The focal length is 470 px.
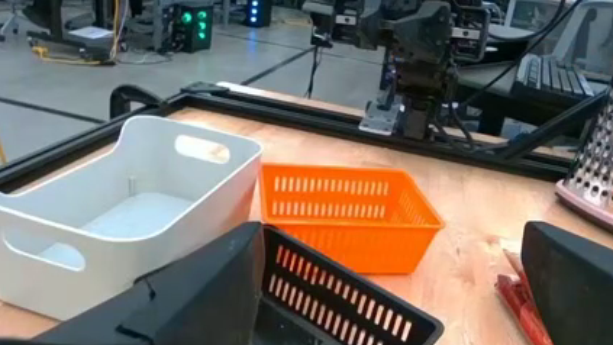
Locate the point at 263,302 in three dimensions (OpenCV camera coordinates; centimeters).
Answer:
(-3.2, 9.6, 35.7)

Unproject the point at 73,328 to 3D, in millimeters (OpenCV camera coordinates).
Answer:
(-31, 20, 65)

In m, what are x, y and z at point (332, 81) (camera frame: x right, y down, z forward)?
(0.229, -0.779, 4.009)

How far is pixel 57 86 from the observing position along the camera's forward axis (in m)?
3.441

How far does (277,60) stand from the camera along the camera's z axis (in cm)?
486.1

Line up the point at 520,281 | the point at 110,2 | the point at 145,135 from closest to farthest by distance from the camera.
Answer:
the point at 520,281 → the point at 145,135 → the point at 110,2

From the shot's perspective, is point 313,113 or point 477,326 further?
point 313,113

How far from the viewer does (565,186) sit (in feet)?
1.909

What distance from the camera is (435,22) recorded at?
47.9 centimetres

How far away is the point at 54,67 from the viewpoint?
383.4cm

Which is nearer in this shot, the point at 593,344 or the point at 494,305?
the point at 593,344

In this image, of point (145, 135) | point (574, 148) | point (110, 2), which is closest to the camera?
point (145, 135)

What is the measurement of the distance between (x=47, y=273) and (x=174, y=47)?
4791 mm

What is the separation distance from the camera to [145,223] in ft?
1.467

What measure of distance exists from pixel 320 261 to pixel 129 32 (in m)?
4.864

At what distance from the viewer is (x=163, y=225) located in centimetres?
44.8

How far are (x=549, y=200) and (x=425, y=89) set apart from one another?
0.748 feet

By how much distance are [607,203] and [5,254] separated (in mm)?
590

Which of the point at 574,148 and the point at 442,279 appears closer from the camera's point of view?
the point at 442,279

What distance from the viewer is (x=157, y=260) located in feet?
1.057

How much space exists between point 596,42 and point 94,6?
13.958ft

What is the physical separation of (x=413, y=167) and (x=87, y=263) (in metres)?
0.451

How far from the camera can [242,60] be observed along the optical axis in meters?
4.755
